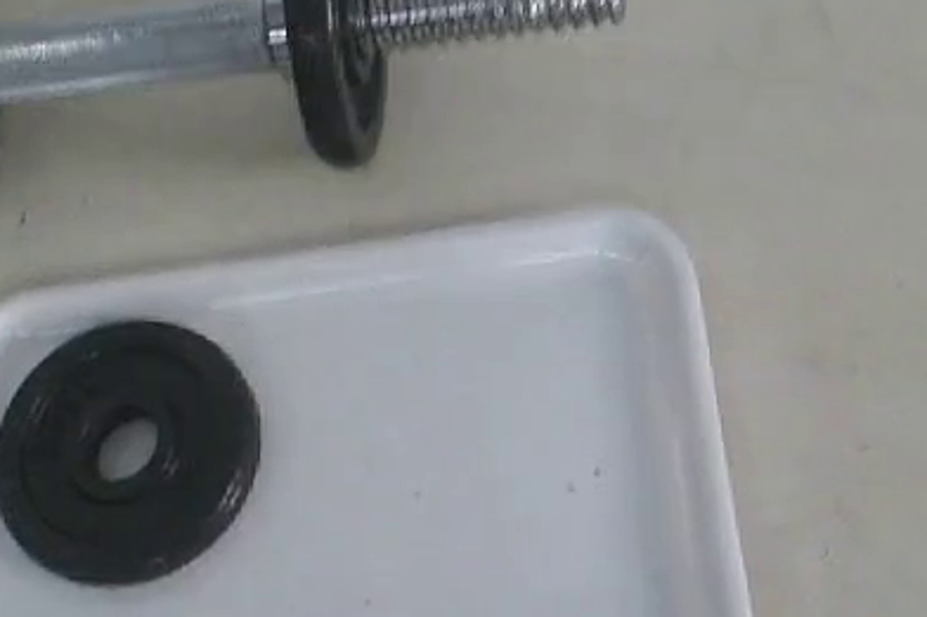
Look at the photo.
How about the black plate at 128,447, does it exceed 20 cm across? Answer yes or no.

No.

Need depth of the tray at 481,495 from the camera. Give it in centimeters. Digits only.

38.1

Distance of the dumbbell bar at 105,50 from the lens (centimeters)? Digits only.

40.8

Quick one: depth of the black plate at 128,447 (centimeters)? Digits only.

40.7

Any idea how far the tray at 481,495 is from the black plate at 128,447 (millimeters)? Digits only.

125

